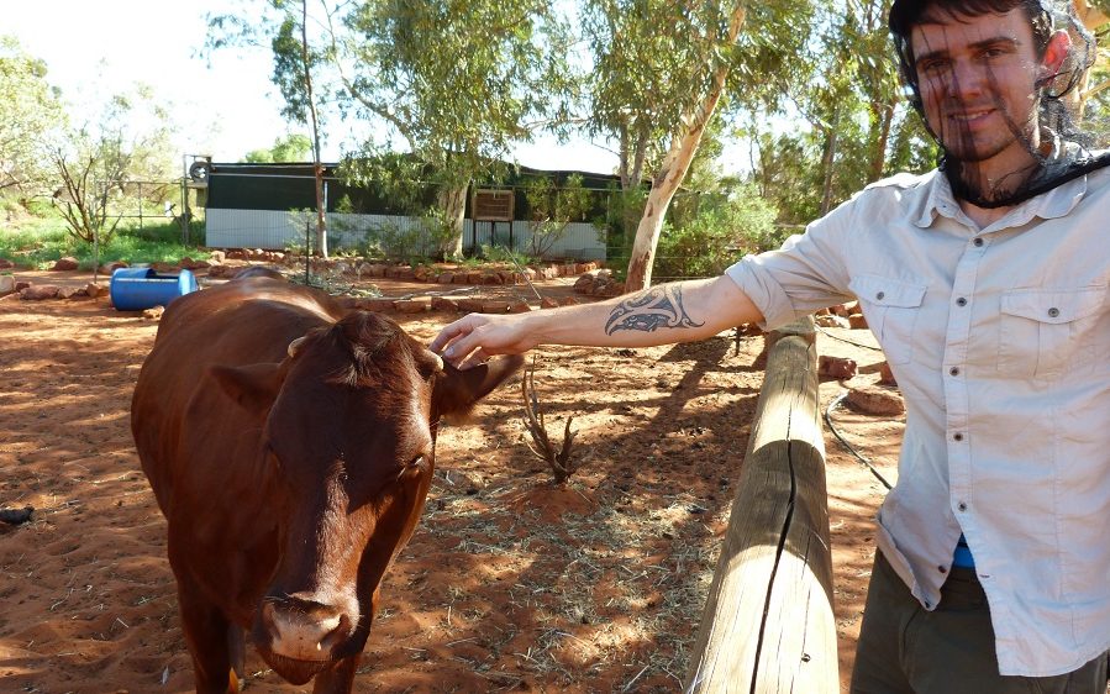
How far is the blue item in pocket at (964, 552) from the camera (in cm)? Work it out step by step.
Opposite edges: (964, 536), (964, 569)
True span ≈ 7.3 cm
Span in pixels = 569 - 536 = 33 px
Focal length ≈ 820 px
Depth = focal length · true span / span in pixels = 820 · 7.3 / 33 = 181.4 cm
